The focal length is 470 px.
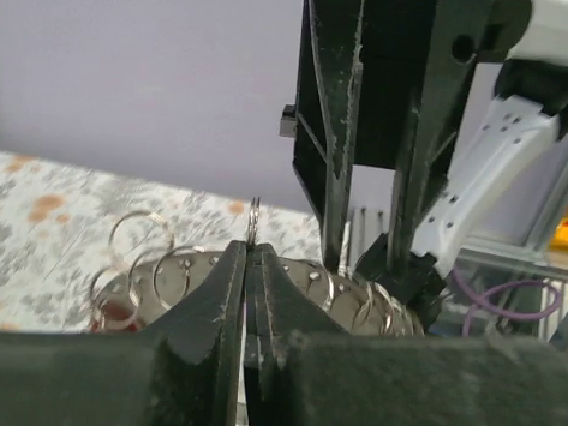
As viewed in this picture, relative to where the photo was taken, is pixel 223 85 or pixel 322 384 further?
pixel 223 85

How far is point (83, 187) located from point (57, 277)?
22.8cm

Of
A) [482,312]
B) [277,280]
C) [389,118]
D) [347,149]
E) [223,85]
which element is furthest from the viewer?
[223,85]

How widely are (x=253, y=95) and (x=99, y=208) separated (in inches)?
12.20

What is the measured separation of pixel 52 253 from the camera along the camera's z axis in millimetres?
627

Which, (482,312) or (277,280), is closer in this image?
(277,280)

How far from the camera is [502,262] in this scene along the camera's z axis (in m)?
0.77

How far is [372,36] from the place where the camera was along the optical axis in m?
0.18

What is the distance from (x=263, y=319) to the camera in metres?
0.09

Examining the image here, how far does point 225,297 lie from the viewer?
9.6cm

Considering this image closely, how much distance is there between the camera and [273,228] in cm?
74.8

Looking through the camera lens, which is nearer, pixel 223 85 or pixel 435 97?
pixel 435 97

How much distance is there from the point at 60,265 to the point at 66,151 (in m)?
0.35

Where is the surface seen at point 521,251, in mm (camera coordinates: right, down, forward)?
(388, 62, 786)

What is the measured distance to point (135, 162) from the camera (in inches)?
33.85

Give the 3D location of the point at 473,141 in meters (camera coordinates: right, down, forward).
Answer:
(0.199, -0.076, 0.498)

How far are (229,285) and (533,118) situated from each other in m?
0.47

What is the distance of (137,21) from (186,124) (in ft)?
0.60

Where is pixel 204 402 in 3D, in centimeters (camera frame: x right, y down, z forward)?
(-0.8, 2.0, 4.9)

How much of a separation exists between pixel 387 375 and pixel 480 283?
0.76m

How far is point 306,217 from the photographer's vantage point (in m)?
0.79

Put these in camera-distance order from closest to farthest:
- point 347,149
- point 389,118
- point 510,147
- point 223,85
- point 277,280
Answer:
point 277,280, point 347,149, point 389,118, point 510,147, point 223,85

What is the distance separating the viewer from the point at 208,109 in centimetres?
78.2
